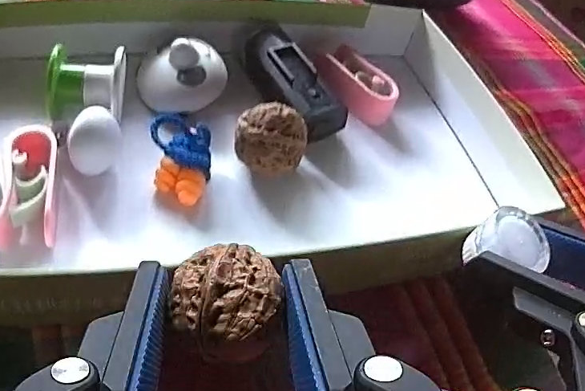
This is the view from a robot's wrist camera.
Ignore everything else; how wide is the walnut? Measure in metres. Tell me briefly.
The width of the walnut is 0.027 meters.
Calculate the distance from the white knob at (x=182, y=76) to the white egg at (x=93, y=139). Measure in metres. Answer in a sentence.
The segment joining the white knob and the white egg has a length of 0.055 meters.
Measure the straight-line distance from the walnut at (x=225, y=300) to the green-and-white spool at (x=84, y=83). Measure in metres. Answer in a sentence.
Going straight from the walnut to the green-and-white spool covers 0.121 meters.
How wide must the gripper open to fit around the white egg? Measure in metres. Answer in a sentence.
The real-world width of the white egg is close to 0.021 meters.
Work out how far the pink clip is from the camera's viewpoint. Measure in metres. Answer in a sentence.
In camera coordinates, the pink clip has a depth of 0.235 meters.
Tell me which of the pink holder and the black case is more distant from the lens. Answer in a sentence.
For the pink holder versus the black case, the deeper object is the black case.
